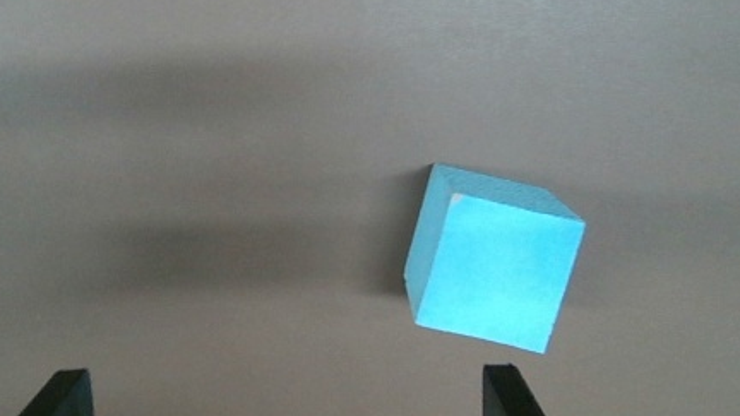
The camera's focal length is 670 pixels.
How far forward must the end effector still travel before its fingertips come level with the light blue block near x=495, y=261 in millimeters? Number only.
=> 115
Do I correct left or right to get aligned with the light blue block near x=495, y=261?
=> right
